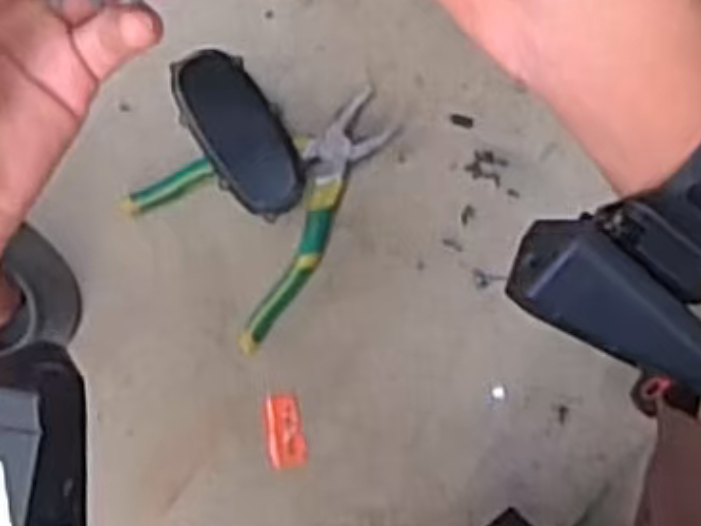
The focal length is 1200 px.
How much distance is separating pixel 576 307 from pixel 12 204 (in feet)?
0.57

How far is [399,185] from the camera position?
33.37 inches

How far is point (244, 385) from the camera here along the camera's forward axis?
33.85 inches

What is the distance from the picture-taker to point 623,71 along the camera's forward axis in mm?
351

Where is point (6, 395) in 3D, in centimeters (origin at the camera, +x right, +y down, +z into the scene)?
(-9.5, 3.6, 33.5)

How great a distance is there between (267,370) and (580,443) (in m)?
0.23

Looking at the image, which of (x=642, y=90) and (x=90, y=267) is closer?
(x=642, y=90)

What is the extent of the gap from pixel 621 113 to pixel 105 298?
0.57m

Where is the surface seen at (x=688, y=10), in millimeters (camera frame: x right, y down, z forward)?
(98, -73, 341)

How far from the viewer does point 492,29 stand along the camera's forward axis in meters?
0.38

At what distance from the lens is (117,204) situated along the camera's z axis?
0.85 meters

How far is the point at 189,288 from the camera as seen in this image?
85.7 centimetres

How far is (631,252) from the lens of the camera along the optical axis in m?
0.36

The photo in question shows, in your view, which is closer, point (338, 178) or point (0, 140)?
point (0, 140)

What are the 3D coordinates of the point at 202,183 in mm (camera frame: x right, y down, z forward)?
(-103, -56, 843)

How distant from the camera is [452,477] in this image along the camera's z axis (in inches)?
33.88

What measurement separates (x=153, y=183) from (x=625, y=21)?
543 millimetres

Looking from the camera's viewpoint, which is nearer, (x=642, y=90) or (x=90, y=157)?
(x=642, y=90)

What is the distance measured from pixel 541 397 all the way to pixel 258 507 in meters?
0.22

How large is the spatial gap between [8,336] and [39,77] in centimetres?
47.8

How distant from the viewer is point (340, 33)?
33.12 inches
